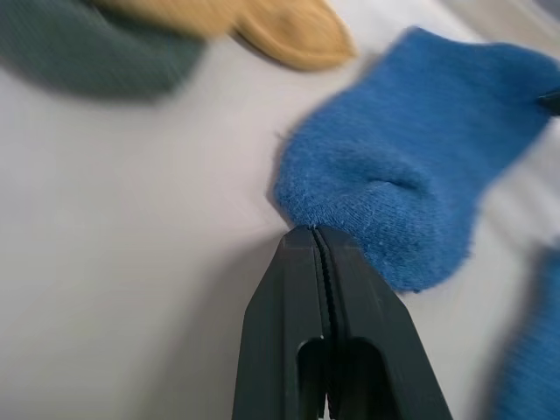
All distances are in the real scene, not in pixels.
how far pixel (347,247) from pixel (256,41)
11 centimetres
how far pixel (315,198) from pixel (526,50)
14 centimetres
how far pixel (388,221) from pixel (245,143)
5 centimetres
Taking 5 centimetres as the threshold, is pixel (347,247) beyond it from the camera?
yes
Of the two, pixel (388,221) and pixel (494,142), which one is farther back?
pixel (494,142)
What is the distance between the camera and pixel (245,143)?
12 centimetres
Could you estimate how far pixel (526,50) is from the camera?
16 centimetres
